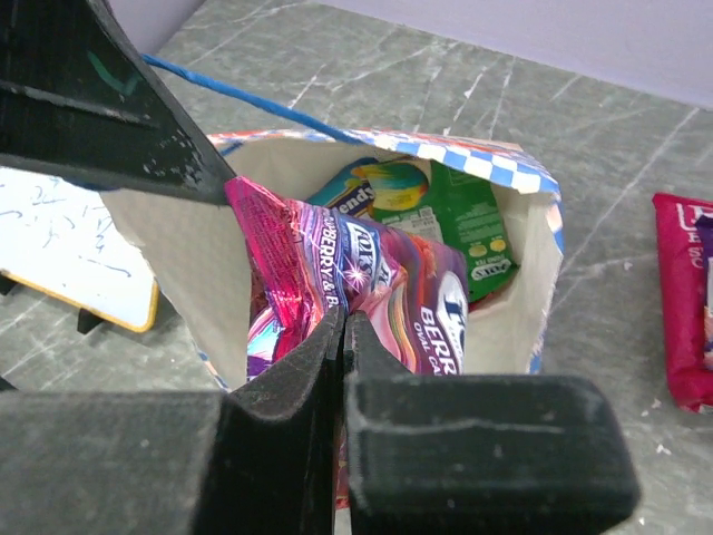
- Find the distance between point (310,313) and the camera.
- roughly 0.156 m
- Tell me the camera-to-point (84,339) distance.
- roughly 0.523 m
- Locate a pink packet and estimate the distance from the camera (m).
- (379,279), 0.173 m
